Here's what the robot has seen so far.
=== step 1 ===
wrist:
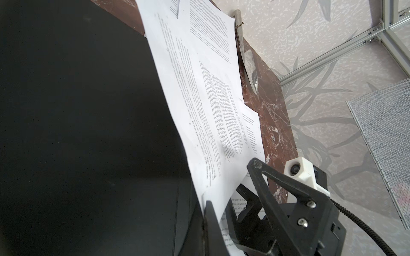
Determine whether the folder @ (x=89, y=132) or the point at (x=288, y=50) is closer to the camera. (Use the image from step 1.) folder @ (x=89, y=132)
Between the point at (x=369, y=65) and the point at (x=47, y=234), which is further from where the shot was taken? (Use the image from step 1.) point at (x=369, y=65)
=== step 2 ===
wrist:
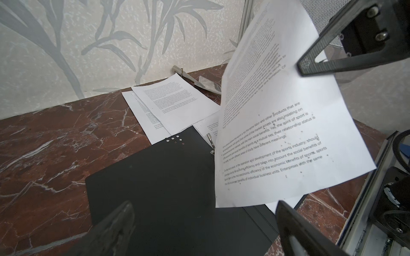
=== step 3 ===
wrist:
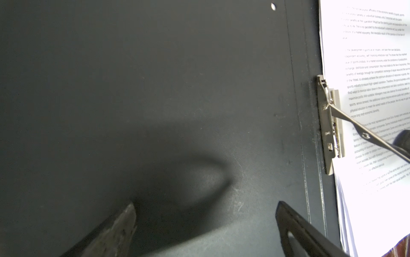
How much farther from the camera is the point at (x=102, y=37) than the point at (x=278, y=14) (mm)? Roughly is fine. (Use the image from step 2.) 294
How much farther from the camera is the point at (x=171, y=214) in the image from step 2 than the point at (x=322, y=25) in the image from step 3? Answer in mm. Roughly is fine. 117
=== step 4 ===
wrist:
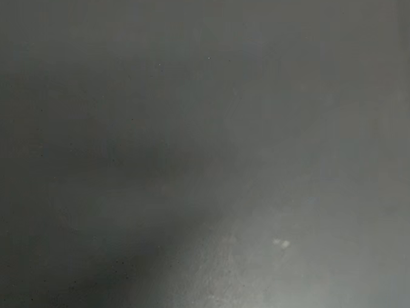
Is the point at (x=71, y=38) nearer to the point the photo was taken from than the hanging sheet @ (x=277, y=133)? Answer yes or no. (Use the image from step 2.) No
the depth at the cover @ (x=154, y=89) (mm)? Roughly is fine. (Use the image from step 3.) 102
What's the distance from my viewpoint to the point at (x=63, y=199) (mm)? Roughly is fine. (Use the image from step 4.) 128
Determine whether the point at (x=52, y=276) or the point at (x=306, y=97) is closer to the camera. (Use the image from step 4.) point at (x=52, y=276)
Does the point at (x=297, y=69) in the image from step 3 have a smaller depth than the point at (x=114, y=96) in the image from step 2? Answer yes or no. Yes
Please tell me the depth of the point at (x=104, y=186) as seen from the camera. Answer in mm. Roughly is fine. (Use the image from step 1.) 139
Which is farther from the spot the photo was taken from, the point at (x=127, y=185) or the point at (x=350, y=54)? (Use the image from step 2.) point at (x=127, y=185)
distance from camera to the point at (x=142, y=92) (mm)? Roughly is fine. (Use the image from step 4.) 136
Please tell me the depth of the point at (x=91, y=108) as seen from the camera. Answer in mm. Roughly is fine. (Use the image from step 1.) 151
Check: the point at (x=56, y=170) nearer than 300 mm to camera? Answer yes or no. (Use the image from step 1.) Yes
